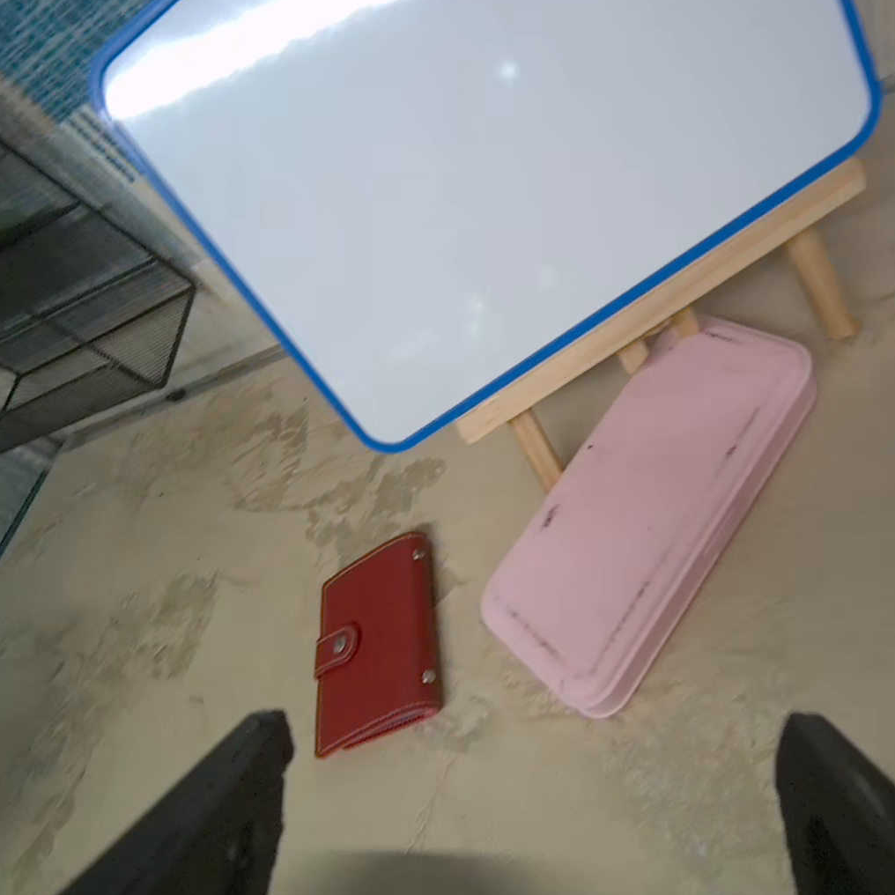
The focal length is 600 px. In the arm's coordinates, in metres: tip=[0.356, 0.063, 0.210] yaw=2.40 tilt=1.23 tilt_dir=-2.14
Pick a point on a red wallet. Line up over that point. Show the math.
Red wallet: pixel (374, 663)
Where the gripper would land: (767, 887)
Gap right in the picture ≈ -0.192 m
Gap up in the picture ≈ 0.103 m
Picture right, in the arm's axes = (cos(yaw), sin(yaw)) = (cos(2.40), sin(2.40)) = (-0.737, 0.675)
Picture up, in the arm's axes = (-sin(yaw), cos(yaw)) = (-0.675, -0.737)
Move = gap right · picture right + gap up · picture up = -0.192 · (-0.737, 0.675) + 0.103 · (-0.675, -0.737) = (0.072, -0.206) m
Goal = tip + move = (0.356, 0.063) + (0.072, -0.206) = (0.428, -0.143) m
Distance to move = √(0.072² + (-0.206)²) = 0.218 m
Lined up to begin with (within 0.02 m)? 0.218 ≥ 0.02, so no
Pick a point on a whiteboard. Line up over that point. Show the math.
Whiteboard: pixel (456, 105)
Where the gripper would land: (767, 887)
Gap right in the picture ≈ -0.035 m
Gap up in the picture ≈ 0.246 m
Picture right, in the arm's axes = (cos(yaw), sin(yaw)) = (cos(2.40), sin(2.40)) = (-0.737, 0.675)
Picture up, in the arm's axes = (-sin(yaw), cos(yaw)) = (-0.675, -0.737)
Move = gap right · picture right + gap up · picture up = -0.035 · (-0.737, 0.675) + 0.246 · (-0.675, -0.737) = (-0.140, -0.205) m
Goal = tip + move = (0.356, 0.063) + (-0.140, -0.205) = (0.216, -0.142) m
Distance to move = √((-0.140)² + (-0.205)²) = 0.248 m
Lined up to begin with (within 0.02 m)? 0.248 ≥ 0.02, so no
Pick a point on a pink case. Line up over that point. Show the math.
Pink case: pixel (591, 589)
Where the gripper would land: (767, 887)
Gap right in the picture ≈ -0.050 m
Gap up in the picture ≈ 0.108 m
Picture right, in the arm's axes = (cos(yaw), sin(yaw)) = (cos(2.40), sin(2.40)) = (-0.737, 0.675)
Picture up, in the arm's axes = (-sin(yaw), cos(yaw)) = (-0.675, -0.737)
Move = gap right · picture right + gap up · picture up = -0.050 · (-0.737, 0.675) + 0.108 · (-0.675, -0.737) = (-0.036, -0.113) m
Goal = tip + move = (0.356, 0.063) + (-0.036, -0.113) = (0.320, -0.050) m
Distance to move = √((-0.036)² + (-0.113)²) = 0.119 m
Lined up to begin with (within 0.02 m)? 0.119 ≥ 0.02, so no
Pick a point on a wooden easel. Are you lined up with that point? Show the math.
Wooden easel: pixel (662, 311)
Where the gripper would land: (767, 887)
Gap right in the picture ≈ 0.018 m, ignoring height (the point only appears left of the landing spot because of the viewpoint)
Gap up in the picture ≈ 0.204 m
Picture right, in the arm's axes = (cos(yaw), sin(yaw)) = (cos(2.40), sin(2.40)) = (-0.737, 0.675)
Picture up, in the arm's axes = (-sin(yaw), cos(yaw)) = (-0.675, -0.737)
Move = gap right · picture right + gap up · picture up = 0.018 · (-0.737, 0.675) + 0.204 · (-0.675, -0.737) = (-0.151, -0.138) m
Goal = tip + move = (0.356, 0.063) + (-0.151, -0.138) = (0.205, -0.075) m
Distance to move = √((-0.151)² + (-0.138)²) = 0.205 m
Lined up (within 0.02 m)? 0.205 ≥ 0.02, so no
